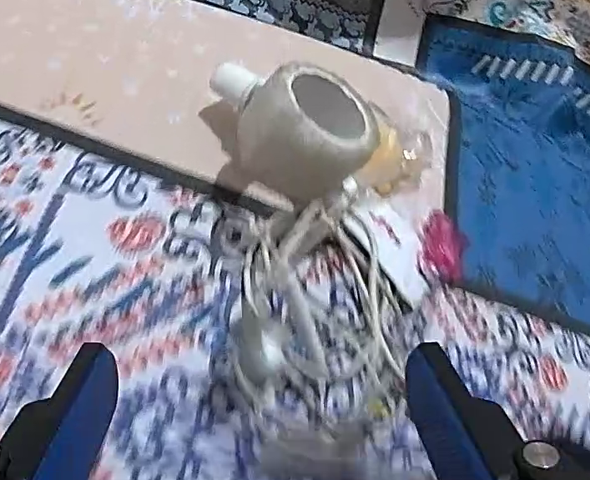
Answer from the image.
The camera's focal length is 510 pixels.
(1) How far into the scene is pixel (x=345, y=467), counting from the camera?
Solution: 0.141m
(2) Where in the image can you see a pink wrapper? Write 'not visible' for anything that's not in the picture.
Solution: (x=441, y=246)
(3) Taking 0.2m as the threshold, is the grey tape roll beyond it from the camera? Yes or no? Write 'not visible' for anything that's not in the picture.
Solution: no
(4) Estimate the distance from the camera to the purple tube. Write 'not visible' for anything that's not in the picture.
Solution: not visible
